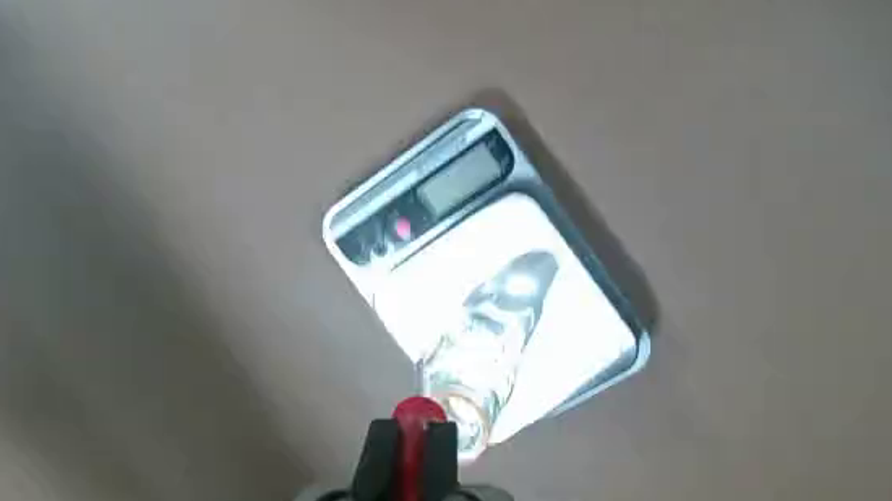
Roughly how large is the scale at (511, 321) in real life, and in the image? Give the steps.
True span: about 20.5 cm
Edge pixels: (403, 152), (566, 410)
Span in pixels = sqrt((566 - 403)^2 + (410 - 152)^2) = 305 px
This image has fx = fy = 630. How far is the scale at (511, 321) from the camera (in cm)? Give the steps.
Distance from the camera = focal length * true span / span in pixels = 630 * 20.5 / 305 = 42.3 cm
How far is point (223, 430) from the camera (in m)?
0.516
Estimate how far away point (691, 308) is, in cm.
41.7
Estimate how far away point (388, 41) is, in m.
0.409
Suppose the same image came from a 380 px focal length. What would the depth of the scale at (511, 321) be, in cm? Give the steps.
Distance from the camera = focal length * true span / span in pixels = 380 * 20.5 / 305 = 25.5 cm
